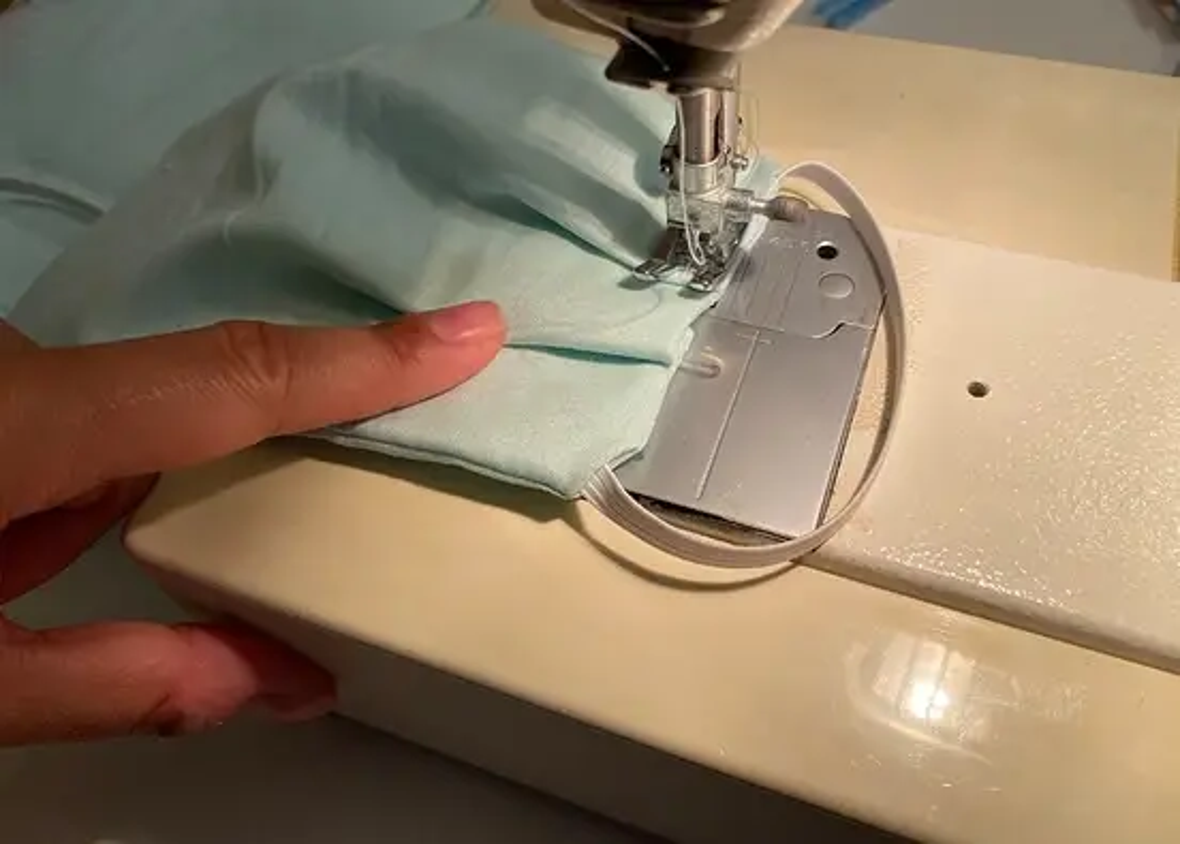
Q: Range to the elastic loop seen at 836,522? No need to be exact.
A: around 368mm
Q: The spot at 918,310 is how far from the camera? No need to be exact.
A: around 402mm
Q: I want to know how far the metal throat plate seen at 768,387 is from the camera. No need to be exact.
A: around 391mm
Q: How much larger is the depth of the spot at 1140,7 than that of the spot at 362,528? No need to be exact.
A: around 119mm
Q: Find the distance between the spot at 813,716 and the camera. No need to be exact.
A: around 355mm
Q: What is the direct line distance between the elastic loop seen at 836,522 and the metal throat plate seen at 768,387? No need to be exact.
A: around 37mm
